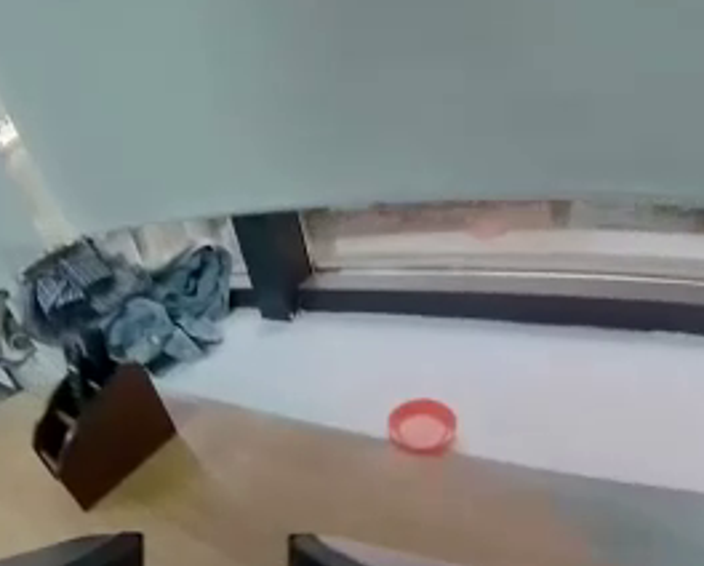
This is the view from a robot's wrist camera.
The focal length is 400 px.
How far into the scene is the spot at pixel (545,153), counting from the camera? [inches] 19 in
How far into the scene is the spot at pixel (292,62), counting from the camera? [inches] 21 in
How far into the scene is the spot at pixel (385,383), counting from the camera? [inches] 24 in
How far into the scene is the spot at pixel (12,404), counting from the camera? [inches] 22 in
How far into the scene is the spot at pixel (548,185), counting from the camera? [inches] 19 in
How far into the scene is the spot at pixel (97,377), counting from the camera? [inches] 16 in
